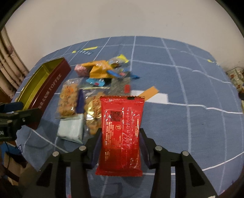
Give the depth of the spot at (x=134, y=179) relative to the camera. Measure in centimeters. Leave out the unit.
10.6
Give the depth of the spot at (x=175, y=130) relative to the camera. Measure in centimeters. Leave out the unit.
13.5
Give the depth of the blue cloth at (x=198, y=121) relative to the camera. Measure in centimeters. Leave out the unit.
13.1
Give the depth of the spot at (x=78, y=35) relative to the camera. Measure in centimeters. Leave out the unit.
38.6
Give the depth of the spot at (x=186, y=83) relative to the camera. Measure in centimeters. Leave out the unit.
18.0
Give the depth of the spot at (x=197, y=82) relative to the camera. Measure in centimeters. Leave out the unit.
17.7
